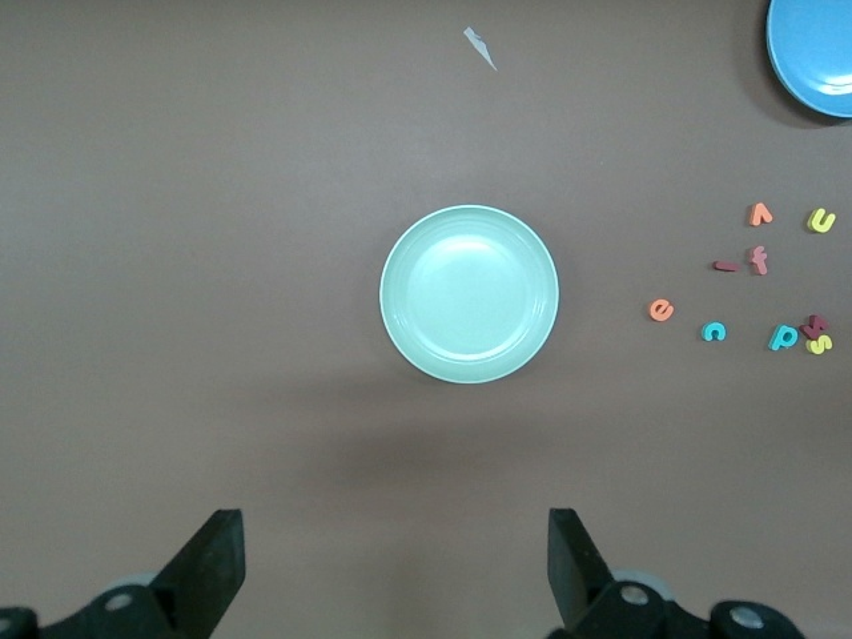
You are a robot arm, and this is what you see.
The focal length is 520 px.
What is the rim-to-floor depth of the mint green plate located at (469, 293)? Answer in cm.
2

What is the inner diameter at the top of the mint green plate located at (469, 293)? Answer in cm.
19

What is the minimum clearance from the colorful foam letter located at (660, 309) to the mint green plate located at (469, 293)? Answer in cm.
11

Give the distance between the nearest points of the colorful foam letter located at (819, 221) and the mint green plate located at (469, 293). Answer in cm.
30

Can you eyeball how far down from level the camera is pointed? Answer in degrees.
83

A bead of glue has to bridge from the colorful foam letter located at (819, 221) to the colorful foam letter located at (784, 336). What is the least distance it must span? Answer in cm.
11

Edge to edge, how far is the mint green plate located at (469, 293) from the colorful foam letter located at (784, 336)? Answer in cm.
26

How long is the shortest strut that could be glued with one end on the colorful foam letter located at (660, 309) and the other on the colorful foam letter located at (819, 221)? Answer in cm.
18

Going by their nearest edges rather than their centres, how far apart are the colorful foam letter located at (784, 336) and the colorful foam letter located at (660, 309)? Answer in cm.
12

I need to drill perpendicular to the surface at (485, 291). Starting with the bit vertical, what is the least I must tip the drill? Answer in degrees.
1

